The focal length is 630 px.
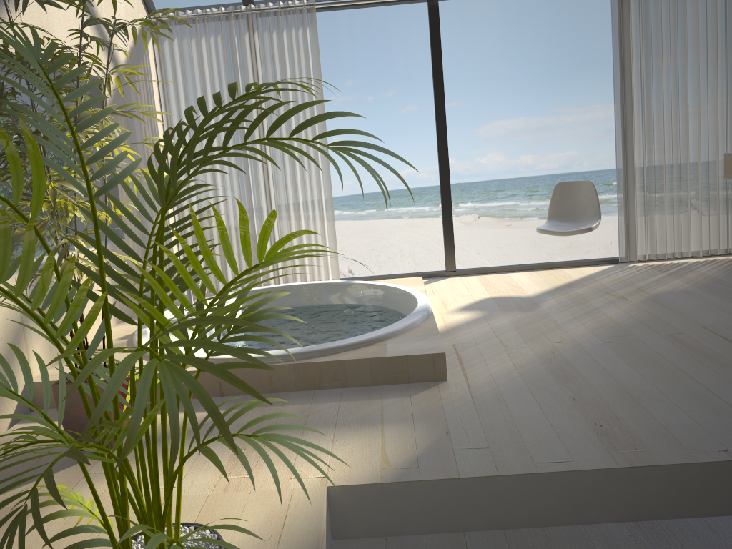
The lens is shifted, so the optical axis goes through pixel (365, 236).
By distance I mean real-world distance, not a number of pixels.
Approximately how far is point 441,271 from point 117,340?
2.47 meters

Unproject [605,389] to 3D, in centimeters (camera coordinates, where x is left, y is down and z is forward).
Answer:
(-93, 59, 246)

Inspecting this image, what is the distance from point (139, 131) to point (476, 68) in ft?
37.7

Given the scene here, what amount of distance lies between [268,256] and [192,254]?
0.43ft

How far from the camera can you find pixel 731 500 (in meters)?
1.87

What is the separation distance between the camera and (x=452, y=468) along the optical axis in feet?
6.42

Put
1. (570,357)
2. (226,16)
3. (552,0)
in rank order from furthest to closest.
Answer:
(552,0) → (226,16) → (570,357)

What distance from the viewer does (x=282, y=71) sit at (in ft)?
15.1

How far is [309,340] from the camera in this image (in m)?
3.39

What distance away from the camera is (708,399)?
2294 mm

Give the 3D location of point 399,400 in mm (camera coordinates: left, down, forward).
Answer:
(-135, 654, 2520)

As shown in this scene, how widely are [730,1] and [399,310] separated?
10.6 ft

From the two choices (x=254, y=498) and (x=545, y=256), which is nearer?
(x=254, y=498)

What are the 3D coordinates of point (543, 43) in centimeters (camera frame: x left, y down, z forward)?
(-399, -434, 1420)

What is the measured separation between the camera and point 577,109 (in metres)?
14.2

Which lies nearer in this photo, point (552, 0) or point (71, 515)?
point (71, 515)

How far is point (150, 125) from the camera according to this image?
4.47 meters

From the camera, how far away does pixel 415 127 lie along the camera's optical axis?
14831 mm

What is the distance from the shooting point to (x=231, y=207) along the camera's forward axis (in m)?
4.74

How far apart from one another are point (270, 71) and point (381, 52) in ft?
34.5

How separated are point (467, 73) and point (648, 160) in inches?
413

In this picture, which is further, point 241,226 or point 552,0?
point 552,0

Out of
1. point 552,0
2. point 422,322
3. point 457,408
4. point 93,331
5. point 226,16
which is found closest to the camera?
point 457,408
